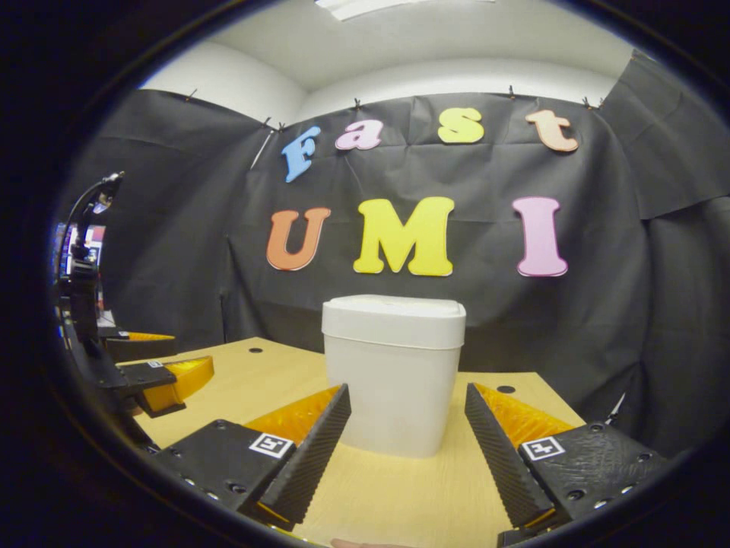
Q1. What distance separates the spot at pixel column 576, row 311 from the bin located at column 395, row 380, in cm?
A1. 66.8 cm or so.

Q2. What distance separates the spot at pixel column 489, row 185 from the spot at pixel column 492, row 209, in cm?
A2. 11.1 cm or so.

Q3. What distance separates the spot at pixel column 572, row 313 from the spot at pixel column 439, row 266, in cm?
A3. 49.0 cm or so.

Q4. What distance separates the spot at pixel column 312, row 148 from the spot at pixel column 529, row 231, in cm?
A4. 106.7 cm or so.

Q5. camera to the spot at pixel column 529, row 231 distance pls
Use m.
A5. Close to 0.625 m.

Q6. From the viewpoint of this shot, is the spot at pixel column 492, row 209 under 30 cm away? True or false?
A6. False

